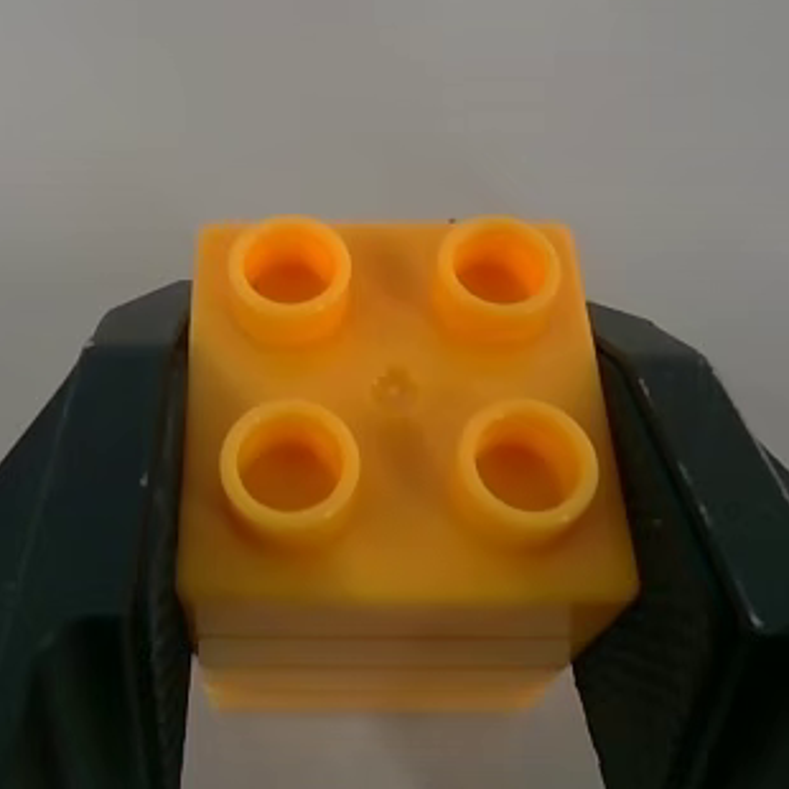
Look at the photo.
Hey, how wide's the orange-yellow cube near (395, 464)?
Approx. 3.1 cm.
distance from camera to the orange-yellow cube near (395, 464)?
Approx. 7.4 cm.
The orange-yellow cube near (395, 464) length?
Approx. 4.4 cm.
